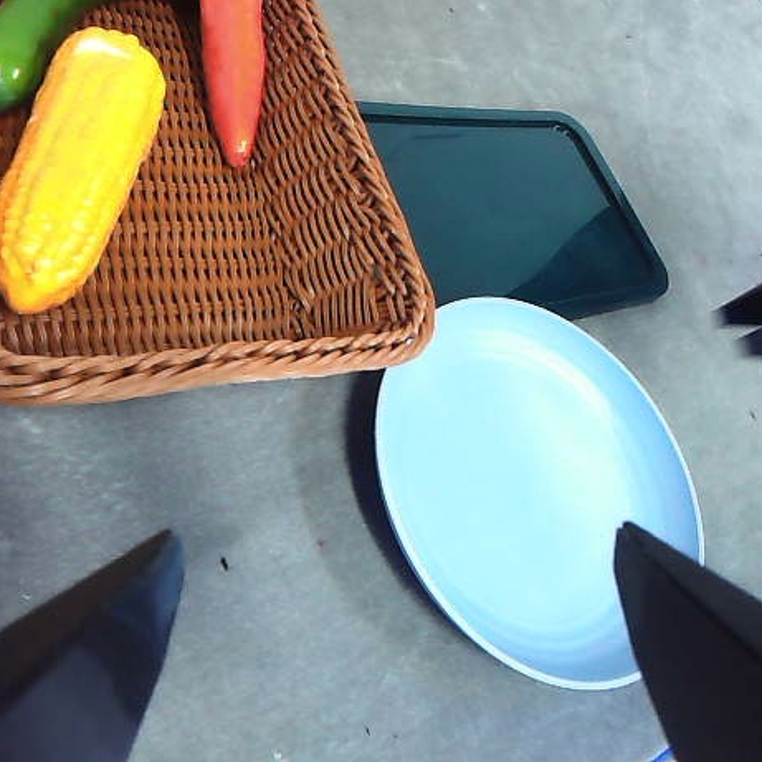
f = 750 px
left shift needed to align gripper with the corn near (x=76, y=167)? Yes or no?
Yes.
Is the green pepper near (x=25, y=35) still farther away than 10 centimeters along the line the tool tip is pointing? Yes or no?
Yes.
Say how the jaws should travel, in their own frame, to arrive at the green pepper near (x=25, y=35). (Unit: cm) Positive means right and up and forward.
-16.0, 9.1, 24.3
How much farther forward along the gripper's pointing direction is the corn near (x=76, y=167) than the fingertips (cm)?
18.7
